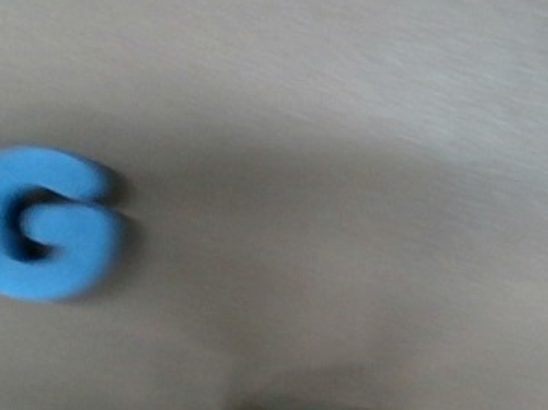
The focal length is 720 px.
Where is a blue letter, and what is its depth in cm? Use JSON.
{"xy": [30, 247], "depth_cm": 15.0}
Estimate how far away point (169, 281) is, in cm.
15.4
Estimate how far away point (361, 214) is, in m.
0.155
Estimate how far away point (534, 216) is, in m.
0.156
